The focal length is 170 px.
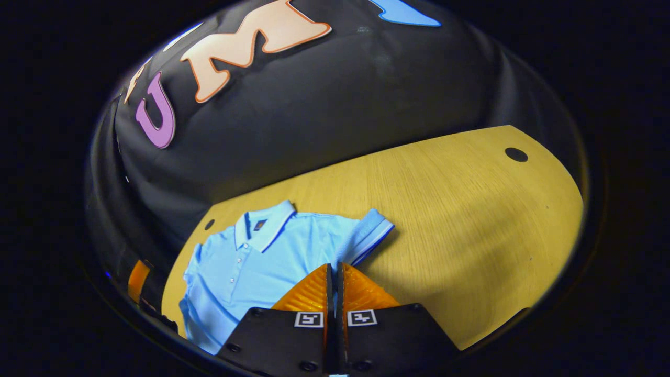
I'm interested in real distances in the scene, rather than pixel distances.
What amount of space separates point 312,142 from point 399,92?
0.23 metres

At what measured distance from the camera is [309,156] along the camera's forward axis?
1.293ft

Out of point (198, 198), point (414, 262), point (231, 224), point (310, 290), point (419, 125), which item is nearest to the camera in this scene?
point (310, 290)

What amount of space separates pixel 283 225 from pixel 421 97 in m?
0.41

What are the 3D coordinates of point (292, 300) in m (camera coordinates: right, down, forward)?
(-0.026, 0.076, 0.082)

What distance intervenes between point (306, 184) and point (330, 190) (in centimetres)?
8.6

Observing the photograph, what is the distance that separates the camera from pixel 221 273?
0.793ft

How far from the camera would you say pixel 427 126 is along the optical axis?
1.033 feet

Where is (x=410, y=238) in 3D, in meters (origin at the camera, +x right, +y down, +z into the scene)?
(0.092, 0.062, 0.182)

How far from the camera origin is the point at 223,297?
18.9cm

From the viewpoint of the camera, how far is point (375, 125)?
328 mm

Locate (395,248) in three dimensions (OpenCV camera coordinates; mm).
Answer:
(72, 75, 179)

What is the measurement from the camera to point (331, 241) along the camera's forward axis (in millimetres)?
229

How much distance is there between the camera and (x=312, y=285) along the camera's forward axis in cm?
10.2

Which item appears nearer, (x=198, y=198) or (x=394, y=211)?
(x=394, y=211)

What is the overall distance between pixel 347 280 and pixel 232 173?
0.47 m

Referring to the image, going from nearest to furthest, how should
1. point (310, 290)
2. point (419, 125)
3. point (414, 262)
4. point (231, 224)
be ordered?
1. point (310, 290)
2. point (414, 262)
3. point (419, 125)
4. point (231, 224)

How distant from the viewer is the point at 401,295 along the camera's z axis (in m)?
0.13

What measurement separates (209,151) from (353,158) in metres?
0.41

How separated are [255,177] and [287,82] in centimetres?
30.4

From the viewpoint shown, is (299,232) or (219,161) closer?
(299,232)

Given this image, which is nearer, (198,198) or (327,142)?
(327,142)

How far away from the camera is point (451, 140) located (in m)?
0.30
